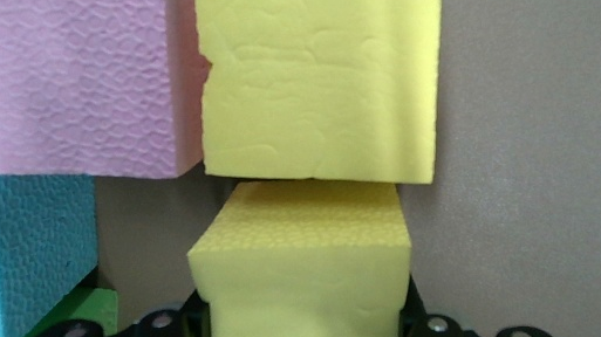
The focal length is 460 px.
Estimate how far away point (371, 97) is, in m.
0.12
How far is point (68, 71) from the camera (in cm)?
11.9
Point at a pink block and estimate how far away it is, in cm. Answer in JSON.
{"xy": [80, 62], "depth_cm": 11.8}
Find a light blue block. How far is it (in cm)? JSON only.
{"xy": [20, 254], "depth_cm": 14.9}
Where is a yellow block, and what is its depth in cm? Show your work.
Pixel: (301, 296)
Opposite edges: (197, 290), (407, 290)
Size in the image = 407 - 197 = 210 px
True size ≈ 5.6 cm
Distance from the camera = focal length * true size / size in the image = 460 * 5.6 / 210 = 12.3 cm
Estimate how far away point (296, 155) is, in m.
0.12
